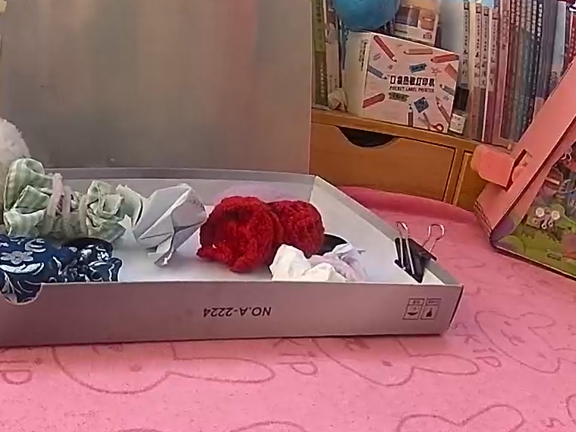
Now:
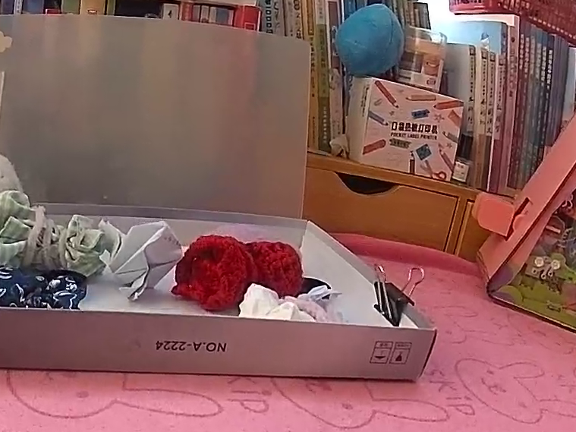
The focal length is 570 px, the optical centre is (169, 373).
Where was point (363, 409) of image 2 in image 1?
[402, 366]
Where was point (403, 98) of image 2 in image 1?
[401, 52]
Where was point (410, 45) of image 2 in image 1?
[406, 0]
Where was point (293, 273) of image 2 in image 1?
[316, 232]
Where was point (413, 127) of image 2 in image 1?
[411, 81]
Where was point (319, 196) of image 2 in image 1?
[322, 151]
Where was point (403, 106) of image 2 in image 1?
[401, 60]
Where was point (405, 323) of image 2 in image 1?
[430, 278]
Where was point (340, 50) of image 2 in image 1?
[337, 5]
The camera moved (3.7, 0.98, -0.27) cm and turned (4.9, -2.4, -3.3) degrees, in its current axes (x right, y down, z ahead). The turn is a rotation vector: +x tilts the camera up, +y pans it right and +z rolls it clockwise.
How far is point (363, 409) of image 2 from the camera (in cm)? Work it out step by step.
Same point in image 1: (402, 366)
Lens distortion: too large to triangulate
Depth ≈ 29.6 cm
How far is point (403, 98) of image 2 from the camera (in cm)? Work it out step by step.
Same point in image 1: (401, 52)
Lens distortion: too large to triangulate
Depth ≈ 50.7 cm
